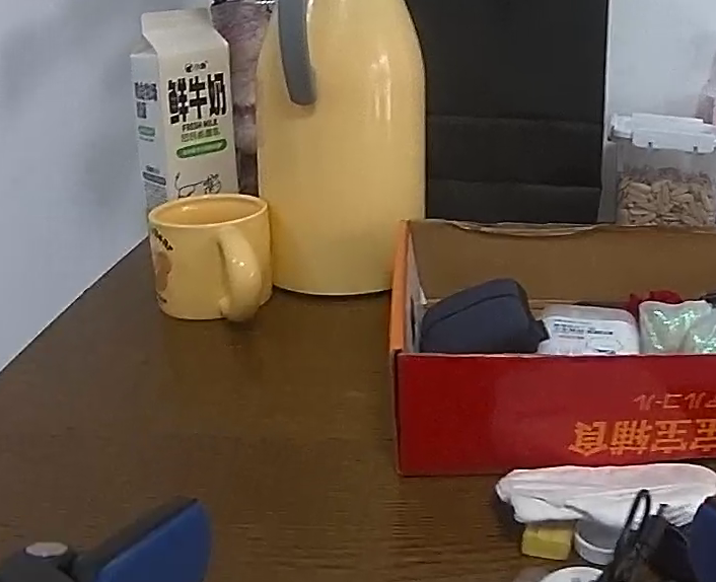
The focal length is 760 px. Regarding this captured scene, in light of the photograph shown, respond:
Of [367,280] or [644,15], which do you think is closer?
[367,280]

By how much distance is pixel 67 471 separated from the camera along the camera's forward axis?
391mm

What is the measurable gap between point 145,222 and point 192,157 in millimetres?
244

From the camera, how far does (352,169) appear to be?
57.7 cm

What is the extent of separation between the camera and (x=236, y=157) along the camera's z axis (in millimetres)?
702

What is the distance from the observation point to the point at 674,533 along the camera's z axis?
0.297 m

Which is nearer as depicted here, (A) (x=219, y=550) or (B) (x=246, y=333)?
(A) (x=219, y=550)

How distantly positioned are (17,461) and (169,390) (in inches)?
4.46

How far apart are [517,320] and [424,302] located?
16.1cm

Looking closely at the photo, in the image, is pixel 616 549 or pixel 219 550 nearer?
pixel 616 549

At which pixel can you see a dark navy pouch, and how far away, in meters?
(479, 319), 0.439 meters

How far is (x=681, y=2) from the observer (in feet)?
2.373

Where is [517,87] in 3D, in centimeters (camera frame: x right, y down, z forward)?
(14.5, -19.0, 67.8)

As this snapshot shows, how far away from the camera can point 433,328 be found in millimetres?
468

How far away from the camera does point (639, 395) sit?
347mm

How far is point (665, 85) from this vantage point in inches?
29.86

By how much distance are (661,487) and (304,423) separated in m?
0.207

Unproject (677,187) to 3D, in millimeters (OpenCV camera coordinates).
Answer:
(299, -100, 665)
